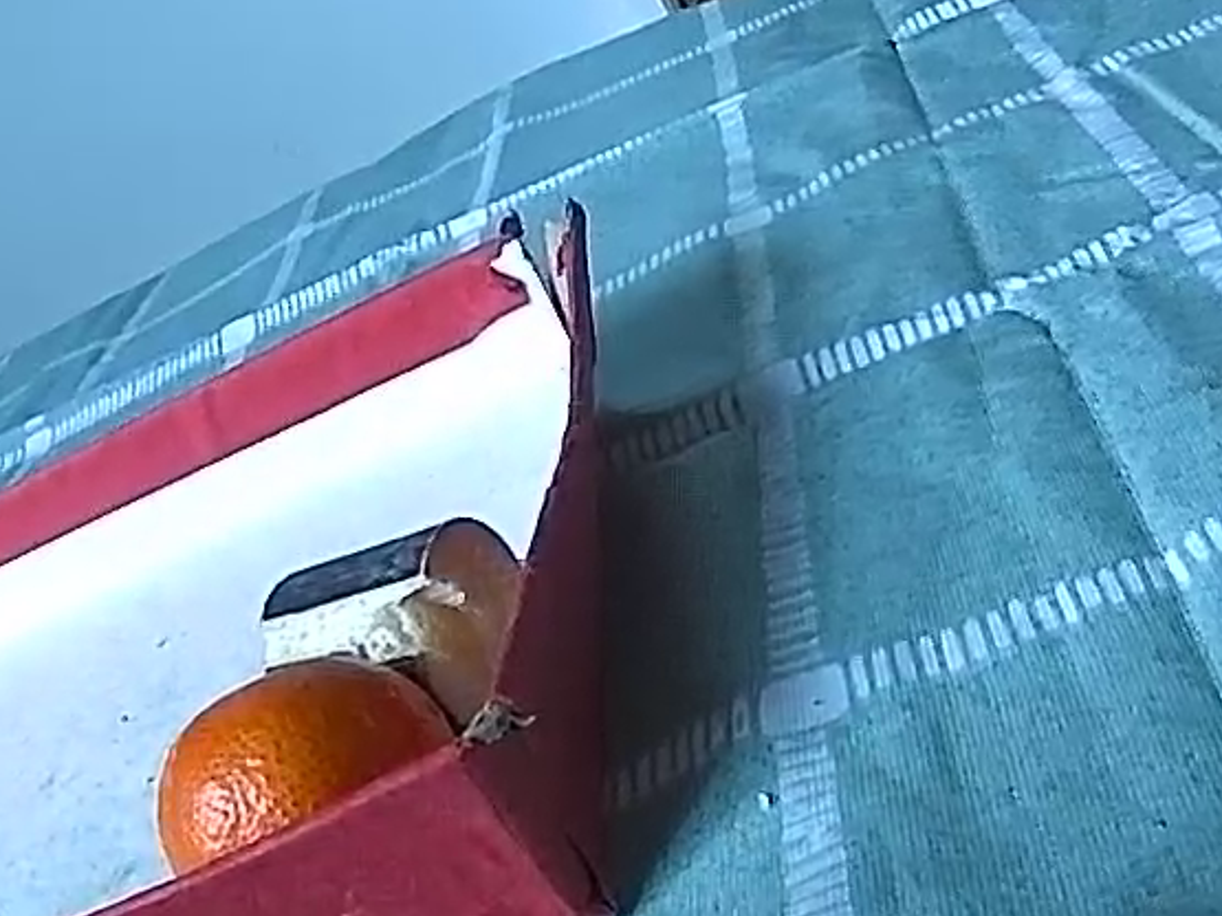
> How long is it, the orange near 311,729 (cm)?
I'd say 4.0 cm.
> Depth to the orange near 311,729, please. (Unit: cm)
About 21.3 cm from the camera.
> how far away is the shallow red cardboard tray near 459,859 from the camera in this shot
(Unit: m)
Depth: 0.203 m.
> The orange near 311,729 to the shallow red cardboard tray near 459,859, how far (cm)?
2.7 cm or so.
